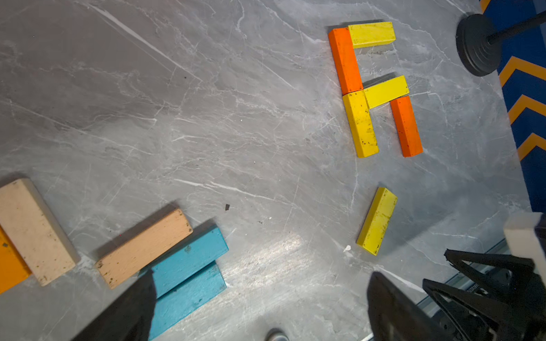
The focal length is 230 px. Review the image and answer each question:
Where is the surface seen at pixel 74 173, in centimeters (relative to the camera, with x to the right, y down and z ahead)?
(-19.9, 0.2, 22.5)

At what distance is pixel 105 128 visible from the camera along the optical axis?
0.234 m

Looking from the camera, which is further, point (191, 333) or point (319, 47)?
point (319, 47)

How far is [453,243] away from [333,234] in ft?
0.825

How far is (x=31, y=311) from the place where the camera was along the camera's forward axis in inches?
8.37

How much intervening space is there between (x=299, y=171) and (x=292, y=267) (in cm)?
11.8

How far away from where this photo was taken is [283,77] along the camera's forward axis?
0.312 meters

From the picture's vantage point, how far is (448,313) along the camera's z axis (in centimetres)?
27.8

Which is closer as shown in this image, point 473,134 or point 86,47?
point 86,47

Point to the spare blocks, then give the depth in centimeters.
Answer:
(144, 249), 23.5 centimeters

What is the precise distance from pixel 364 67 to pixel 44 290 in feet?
1.536

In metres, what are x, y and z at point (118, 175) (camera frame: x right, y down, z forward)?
(-0.163, 0.005, 0.239)

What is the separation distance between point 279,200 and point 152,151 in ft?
0.534

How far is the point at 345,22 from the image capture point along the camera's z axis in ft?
1.161

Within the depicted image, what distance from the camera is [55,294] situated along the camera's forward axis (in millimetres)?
219

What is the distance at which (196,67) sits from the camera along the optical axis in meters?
0.269

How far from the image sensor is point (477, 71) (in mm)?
457
